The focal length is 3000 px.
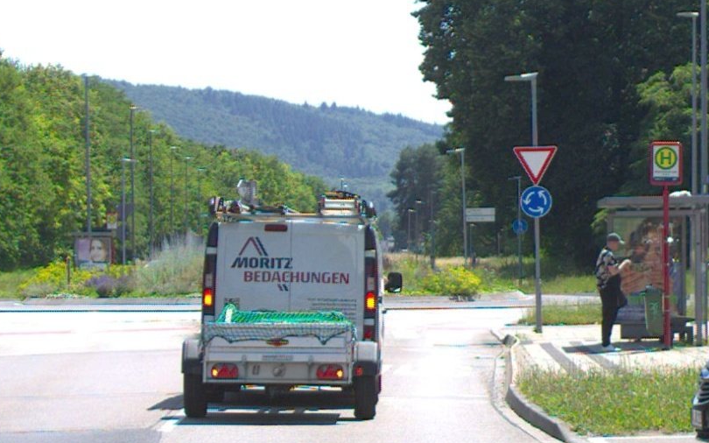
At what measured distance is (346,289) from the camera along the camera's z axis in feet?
99.7

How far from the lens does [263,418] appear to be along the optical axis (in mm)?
29246

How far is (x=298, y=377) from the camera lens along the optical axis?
26.9 metres

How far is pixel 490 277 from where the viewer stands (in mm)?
79391

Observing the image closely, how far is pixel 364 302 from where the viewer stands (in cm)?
3041

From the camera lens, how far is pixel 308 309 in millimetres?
30349

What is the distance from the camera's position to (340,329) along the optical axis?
88.0ft
